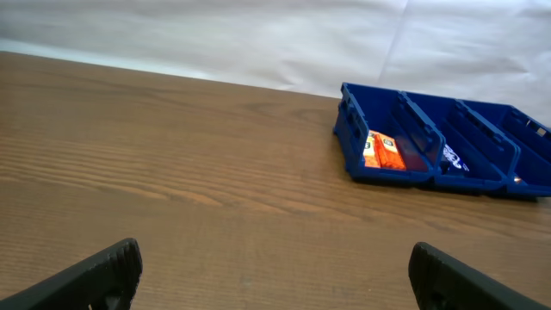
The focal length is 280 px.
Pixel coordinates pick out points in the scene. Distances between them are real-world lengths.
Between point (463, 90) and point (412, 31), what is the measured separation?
0.595ft

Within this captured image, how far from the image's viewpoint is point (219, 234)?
282mm

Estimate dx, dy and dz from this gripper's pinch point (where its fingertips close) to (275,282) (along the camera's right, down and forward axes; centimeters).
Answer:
(0.6, 7.8, 15.2)

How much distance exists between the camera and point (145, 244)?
0.862 feet

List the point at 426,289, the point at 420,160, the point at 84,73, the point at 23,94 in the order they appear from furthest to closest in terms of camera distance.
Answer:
the point at 84,73 > the point at 23,94 > the point at 420,160 > the point at 426,289

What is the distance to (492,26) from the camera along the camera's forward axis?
501 millimetres

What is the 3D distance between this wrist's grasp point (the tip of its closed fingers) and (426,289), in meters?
0.049

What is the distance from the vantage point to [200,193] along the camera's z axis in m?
0.325

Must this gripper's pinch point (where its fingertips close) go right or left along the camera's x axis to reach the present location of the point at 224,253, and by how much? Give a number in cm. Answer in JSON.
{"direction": "left", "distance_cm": 4.3}

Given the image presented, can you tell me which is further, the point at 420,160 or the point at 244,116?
the point at 244,116

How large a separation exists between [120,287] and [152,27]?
56.7 centimetres

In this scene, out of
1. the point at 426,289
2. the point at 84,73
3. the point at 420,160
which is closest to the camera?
the point at 426,289

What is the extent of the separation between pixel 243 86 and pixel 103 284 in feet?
1.778

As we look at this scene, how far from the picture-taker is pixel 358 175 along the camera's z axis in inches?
14.30

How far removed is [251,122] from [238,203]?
0.188 meters

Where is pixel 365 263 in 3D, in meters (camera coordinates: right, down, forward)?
(0.096, 0.108, 0.277)

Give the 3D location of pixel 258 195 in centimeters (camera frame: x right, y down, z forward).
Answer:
(-1.3, 4.7, 33.6)

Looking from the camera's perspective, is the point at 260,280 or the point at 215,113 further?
the point at 215,113

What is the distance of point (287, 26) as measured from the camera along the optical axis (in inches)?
20.70

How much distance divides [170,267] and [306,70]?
457mm

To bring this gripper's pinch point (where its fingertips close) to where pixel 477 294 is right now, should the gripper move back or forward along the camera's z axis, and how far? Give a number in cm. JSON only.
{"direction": "back", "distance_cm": 3.3}

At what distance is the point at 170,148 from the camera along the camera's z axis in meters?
0.387

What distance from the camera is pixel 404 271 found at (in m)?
0.276

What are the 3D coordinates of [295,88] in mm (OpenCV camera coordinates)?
(56, -144, 598)

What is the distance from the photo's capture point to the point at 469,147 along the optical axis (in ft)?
1.353

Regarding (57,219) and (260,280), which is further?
(57,219)

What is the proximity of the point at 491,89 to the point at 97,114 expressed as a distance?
29.36 inches
